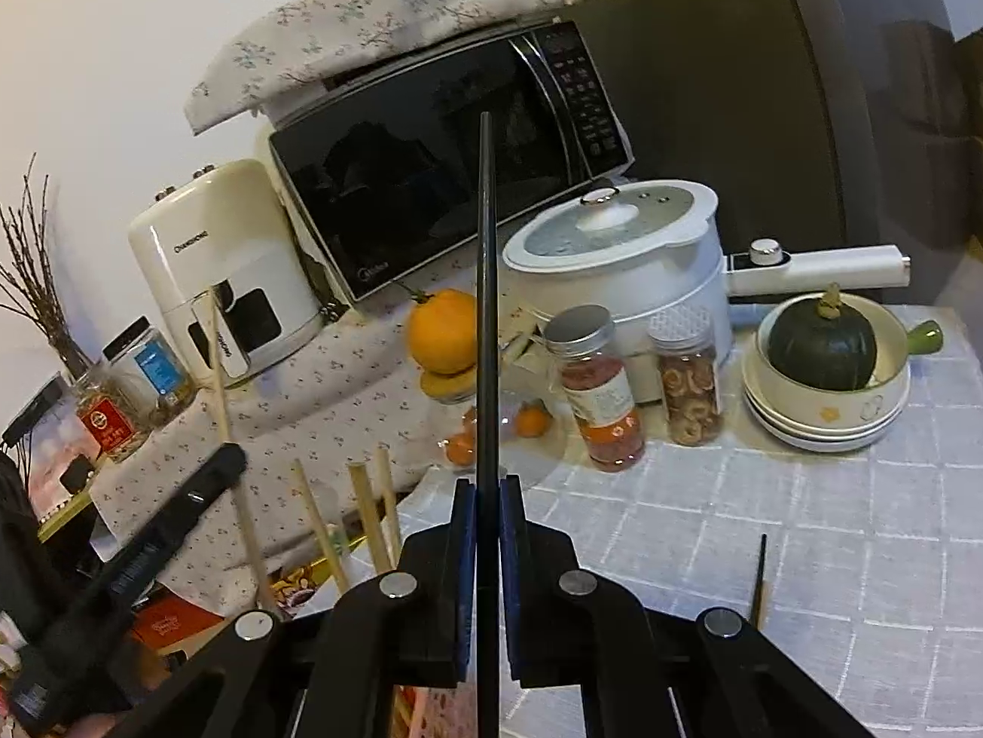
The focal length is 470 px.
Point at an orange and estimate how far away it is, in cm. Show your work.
Position in the image: (443, 323)
Opposite edges: (441, 290), (441, 375)
Apparent span = 375 - 290 = 85 px
Physical span ≈ 7.4 cm
Depth = focal length · physical span / apparent span = 470 · 7.4 / 85 = 40.9 cm
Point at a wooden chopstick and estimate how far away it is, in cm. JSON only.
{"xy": [364, 493], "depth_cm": 20.5}
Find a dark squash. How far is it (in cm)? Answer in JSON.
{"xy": [819, 340], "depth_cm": 29.0}
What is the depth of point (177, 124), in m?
0.616
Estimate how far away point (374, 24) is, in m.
0.411
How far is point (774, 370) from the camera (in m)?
0.324
